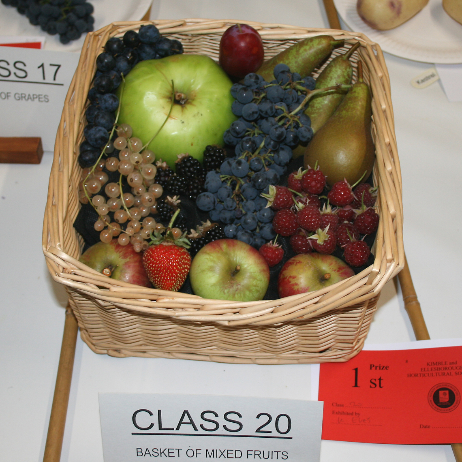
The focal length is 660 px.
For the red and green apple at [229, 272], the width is 68 mm.
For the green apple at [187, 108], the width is 110 mm.
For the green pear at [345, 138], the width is 54 mm.
